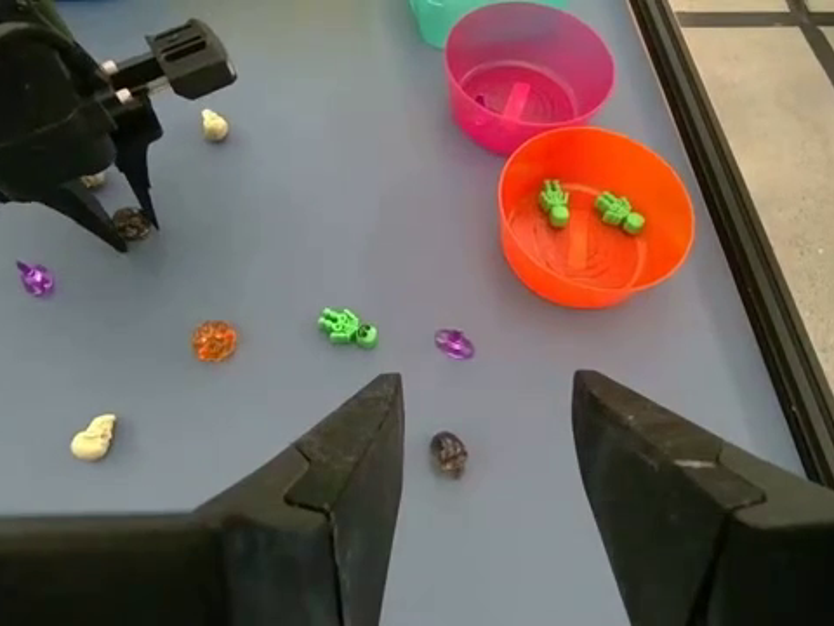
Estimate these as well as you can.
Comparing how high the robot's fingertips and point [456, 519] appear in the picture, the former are higher.
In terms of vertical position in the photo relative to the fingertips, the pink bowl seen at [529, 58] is further up.
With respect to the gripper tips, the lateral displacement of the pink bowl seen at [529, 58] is 62 mm to the right.
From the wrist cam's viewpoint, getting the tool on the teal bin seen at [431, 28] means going up.
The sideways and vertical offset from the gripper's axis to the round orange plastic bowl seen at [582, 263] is 86 mm to the right and 45 mm down.
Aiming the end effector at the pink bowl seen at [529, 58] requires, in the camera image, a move up.
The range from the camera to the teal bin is 432 mm.
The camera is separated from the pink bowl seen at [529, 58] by 430 mm.
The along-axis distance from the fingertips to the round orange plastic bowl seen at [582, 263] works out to 256 mm.
